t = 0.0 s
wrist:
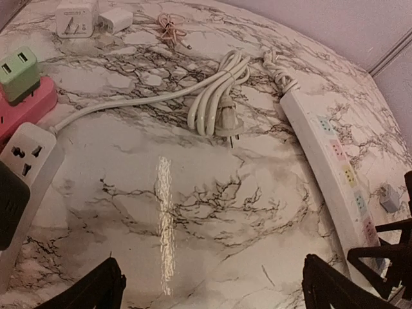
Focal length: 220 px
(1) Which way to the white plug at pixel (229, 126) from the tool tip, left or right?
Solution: right
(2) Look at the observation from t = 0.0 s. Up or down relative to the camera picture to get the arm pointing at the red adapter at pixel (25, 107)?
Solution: up
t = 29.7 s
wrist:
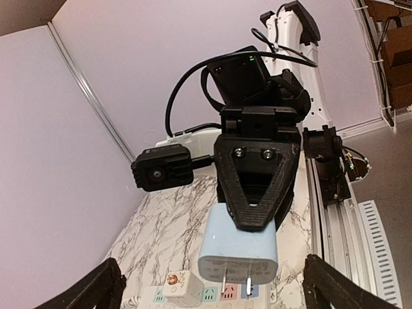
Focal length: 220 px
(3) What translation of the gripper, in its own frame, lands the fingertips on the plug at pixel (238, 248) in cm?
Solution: 1.3 centimetres to the right / 0.4 centimetres up / 1.2 centimetres forward
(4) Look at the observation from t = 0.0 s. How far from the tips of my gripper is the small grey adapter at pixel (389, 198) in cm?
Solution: 40.4 centimetres
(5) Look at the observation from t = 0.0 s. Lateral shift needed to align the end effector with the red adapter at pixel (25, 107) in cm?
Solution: 18.4 centimetres to the left
